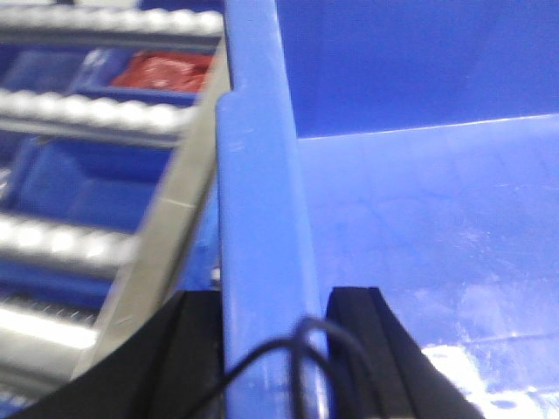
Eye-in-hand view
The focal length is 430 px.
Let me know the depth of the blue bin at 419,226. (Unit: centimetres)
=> roughly 29.4 centimetres
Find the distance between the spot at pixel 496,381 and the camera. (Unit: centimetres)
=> roughly 24.9 centimetres
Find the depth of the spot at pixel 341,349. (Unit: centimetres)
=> roughly 9.0 centimetres
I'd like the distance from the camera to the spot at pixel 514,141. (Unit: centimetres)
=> roughly 31.9 centimetres
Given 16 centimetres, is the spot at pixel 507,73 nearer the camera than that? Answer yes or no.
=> no
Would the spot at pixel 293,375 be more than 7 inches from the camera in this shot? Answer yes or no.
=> no
